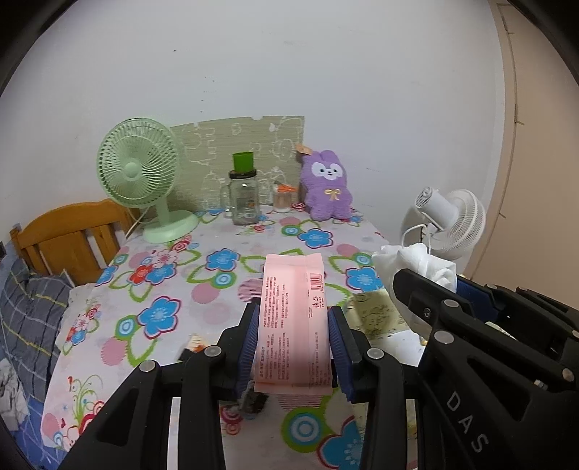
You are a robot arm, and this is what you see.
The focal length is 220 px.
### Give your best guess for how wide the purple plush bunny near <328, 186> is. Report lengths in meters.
About 0.134 meters across.

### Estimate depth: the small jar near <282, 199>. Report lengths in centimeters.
62.6 centimeters or so.

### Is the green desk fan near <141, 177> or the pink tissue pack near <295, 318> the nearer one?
The pink tissue pack, I think.

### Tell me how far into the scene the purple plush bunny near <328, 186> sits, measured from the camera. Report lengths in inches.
22.9 inches or so.

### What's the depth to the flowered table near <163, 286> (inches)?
14.8 inches, roughly.

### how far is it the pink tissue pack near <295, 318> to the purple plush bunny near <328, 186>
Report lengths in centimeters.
About 52.0 centimeters.

